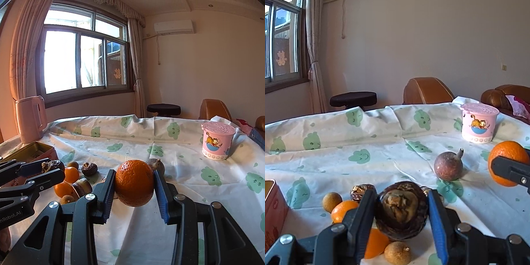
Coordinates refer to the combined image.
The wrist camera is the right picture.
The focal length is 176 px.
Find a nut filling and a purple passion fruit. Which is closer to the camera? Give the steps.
Nut filling: at (401, 211), depth: about 10.2 cm
Purple passion fruit: at (448, 168), depth: about 25.7 cm
Compare the depths: 10.2 < 25.7
Closer: nut filling
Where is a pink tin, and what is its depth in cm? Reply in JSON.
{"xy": [268, 218], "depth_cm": 14.9}
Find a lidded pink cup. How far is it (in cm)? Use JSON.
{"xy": [479, 123], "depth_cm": 38.6}
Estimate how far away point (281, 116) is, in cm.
147.0
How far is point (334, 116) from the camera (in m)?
0.412
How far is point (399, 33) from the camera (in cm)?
203.5
